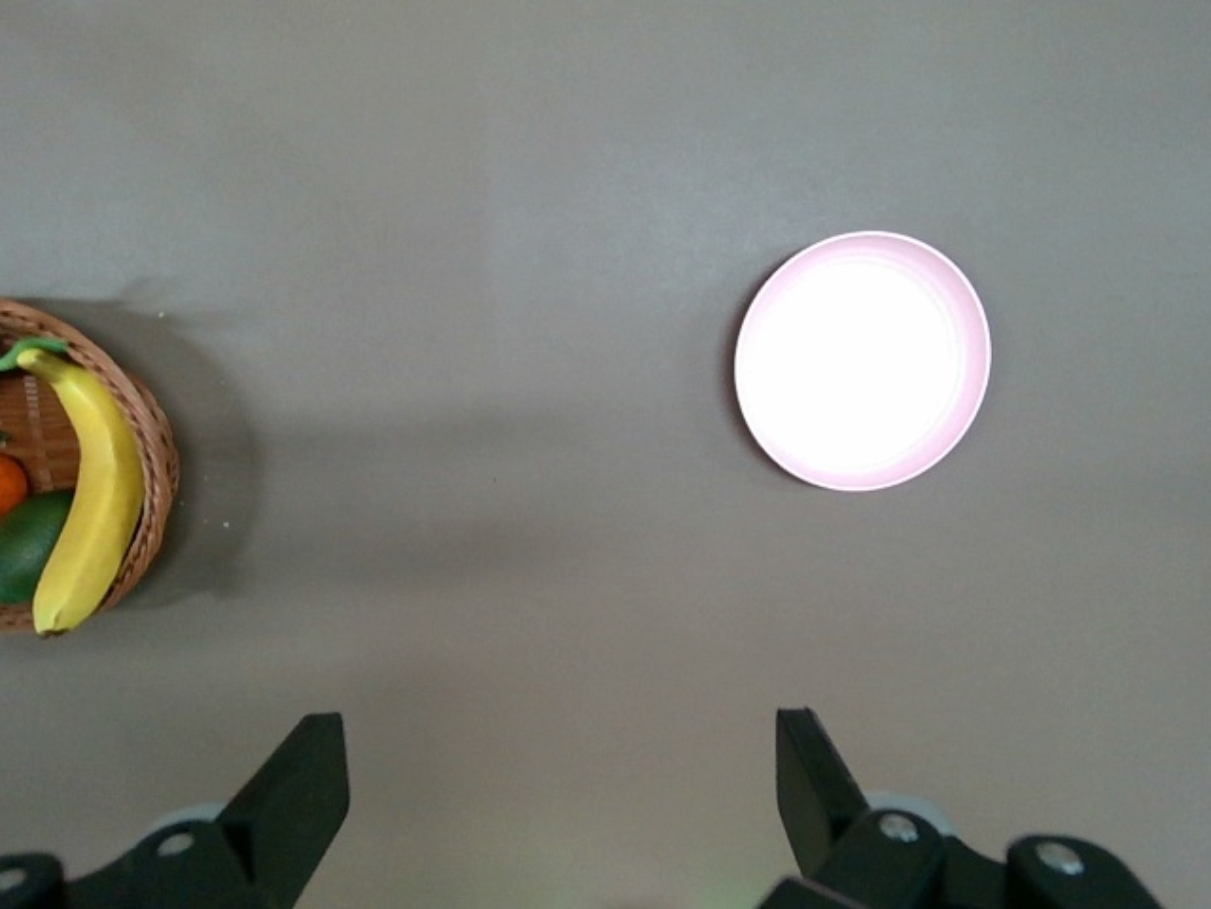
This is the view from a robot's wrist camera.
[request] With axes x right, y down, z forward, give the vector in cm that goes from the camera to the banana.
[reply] (-35.6, 3.5, 51.3)
